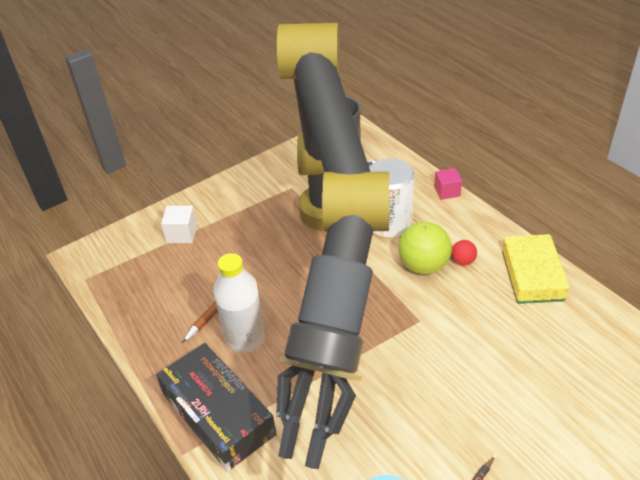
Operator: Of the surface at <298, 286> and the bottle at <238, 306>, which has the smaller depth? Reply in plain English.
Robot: In this photo, of the surface at <298, 286> and the bottle at <238, 306>, the one closer to the camera is the bottle at <238, 306>.
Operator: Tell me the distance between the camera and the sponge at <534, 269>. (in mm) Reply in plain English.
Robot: The sponge at <534, 269> lies at roughly 1046 mm from the camera.
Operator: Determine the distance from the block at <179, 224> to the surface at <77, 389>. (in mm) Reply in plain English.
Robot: Going straight from the block at <179, 224> to the surface at <77, 389> covers 1155 mm.
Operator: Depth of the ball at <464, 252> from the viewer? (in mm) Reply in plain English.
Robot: The ball at <464, 252> has a depth from the camera of 1077 mm.
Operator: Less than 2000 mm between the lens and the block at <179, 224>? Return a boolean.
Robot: True
